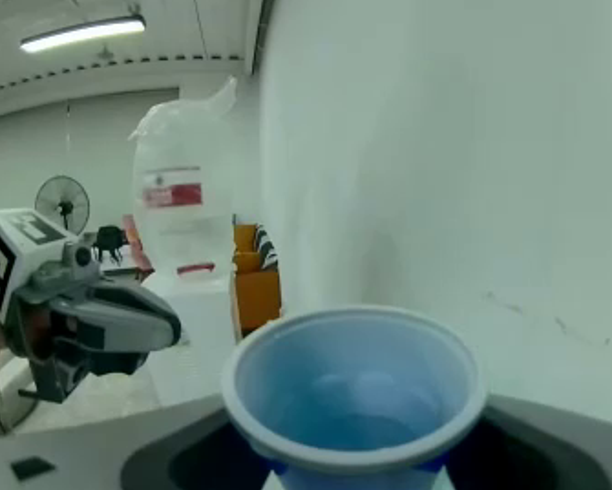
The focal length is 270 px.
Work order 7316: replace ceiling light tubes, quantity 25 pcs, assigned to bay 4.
- Along the viewing direction, how far away is the spot at pixel (139, 264)?
- 3308 millimetres
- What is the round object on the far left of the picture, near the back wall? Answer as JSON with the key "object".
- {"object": "fan"}
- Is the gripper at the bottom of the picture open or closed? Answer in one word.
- Closed
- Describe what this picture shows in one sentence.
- A pale blue cup is held close to the camera in a room with white walls, with part of a robot arm, a large clear plastic bag with a red and white label, and a fan behind it.
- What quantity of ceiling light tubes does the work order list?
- The work order lists 25 pcs.
- Please tell me the depth of the spot at pixel (178, 44) as seen from the camera.
- 2983 millimetres
- how much further is the spot at pixel (413, 223) than the spot at pixel (117, 302) from the cam
- 90 millimetres
- The cup at (353, 412) is how far from the camera?
- 115 millimetres
